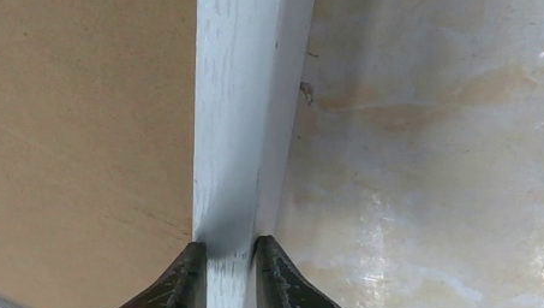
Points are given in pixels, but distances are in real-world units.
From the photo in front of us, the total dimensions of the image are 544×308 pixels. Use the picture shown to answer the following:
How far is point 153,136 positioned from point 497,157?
3.97 inches

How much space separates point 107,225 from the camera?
203 mm

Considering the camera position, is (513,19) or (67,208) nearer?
(513,19)

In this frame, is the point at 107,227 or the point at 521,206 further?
the point at 107,227

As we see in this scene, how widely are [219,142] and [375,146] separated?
1.63 inches

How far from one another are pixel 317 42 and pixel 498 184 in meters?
0.057

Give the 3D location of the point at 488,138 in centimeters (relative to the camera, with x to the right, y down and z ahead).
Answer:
(5.1, -0.3, 12.6)

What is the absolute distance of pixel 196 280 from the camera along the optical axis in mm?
109

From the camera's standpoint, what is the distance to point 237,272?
15.0 cm

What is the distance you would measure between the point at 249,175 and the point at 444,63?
0.172 feet

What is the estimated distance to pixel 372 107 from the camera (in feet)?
0.431

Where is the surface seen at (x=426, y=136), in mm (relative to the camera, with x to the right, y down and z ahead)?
(38, -4, 131)

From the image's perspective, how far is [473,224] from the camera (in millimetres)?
142

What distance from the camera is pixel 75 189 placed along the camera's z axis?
19.7 cm

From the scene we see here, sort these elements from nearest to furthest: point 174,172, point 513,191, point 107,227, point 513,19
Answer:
point 513,19
point 513,191
point 174,172
point 107,227

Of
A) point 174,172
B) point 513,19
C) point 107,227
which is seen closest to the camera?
point 513,19

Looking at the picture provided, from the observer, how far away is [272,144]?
13.2 cm

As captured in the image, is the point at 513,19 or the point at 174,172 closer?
the point at 513,19

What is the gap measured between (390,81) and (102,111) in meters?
0.094

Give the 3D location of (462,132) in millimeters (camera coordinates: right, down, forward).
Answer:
(46, -5, 127)

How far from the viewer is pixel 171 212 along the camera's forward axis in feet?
0.606

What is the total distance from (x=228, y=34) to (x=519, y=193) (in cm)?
8.2

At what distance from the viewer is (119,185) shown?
18.7 centimetres
